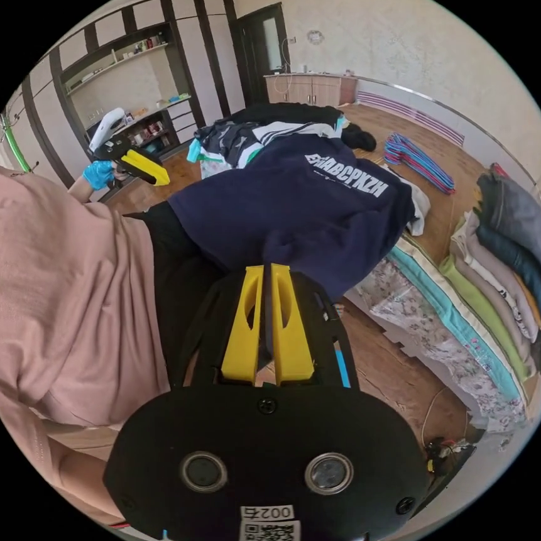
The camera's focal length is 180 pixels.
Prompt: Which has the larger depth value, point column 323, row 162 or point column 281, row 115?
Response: Point column 281, row 115 is the farther one.

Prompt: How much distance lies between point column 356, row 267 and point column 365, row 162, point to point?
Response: They're about 517 mm apart.

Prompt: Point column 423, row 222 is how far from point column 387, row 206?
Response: Close to 120 mm.

